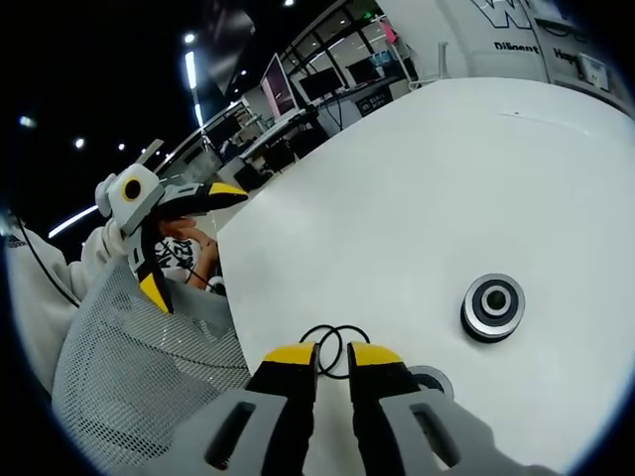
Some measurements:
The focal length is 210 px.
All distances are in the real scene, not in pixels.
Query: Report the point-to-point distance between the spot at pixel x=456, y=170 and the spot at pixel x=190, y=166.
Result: ~228.4 inches
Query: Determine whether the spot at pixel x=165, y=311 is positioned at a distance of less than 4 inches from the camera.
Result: No
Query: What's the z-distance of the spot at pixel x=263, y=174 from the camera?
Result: ~139.2 inches
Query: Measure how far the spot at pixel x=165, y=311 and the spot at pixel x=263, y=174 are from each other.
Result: ~148.8 inches
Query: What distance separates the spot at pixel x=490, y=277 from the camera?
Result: ~4.0 inches
